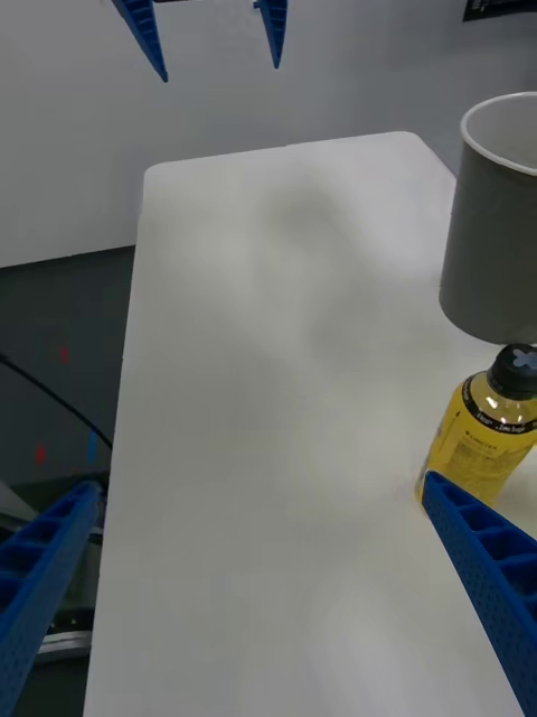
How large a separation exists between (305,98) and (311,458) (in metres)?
1.640

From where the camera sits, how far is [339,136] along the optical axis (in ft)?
5.892

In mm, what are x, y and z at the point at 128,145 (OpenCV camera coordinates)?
(-524, -839, 1687)

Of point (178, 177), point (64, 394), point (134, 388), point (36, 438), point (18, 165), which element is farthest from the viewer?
point (18, 165)

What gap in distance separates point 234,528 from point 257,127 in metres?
1.689

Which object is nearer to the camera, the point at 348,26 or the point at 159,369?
the point at 159,369

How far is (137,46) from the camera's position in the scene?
4.817ft

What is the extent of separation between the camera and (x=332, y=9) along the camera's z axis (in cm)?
148.0

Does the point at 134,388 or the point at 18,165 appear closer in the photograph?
the point at 134,388

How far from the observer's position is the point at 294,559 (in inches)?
15.85

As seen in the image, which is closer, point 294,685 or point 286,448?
point 294,685

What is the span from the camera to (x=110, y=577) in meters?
0.399

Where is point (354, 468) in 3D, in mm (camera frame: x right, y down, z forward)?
(94, 111, 460)

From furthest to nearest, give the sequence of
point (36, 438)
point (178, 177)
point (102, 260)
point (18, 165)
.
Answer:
point (102, 260)
point (18, 165)
point (36, 438)
point (178, 177)

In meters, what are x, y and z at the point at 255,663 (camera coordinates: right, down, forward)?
(-0.006, 0.242, 0.350)

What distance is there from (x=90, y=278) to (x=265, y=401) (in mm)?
1683

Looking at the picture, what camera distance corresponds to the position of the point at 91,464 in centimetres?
134.8

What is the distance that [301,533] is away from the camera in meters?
0.418

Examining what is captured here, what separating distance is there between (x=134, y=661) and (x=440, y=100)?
208.3cm

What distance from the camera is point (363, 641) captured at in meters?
0.357

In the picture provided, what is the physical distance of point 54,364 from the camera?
164.4 cm

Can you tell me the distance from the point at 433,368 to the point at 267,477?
0.810ft

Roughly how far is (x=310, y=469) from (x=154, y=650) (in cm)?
21.3
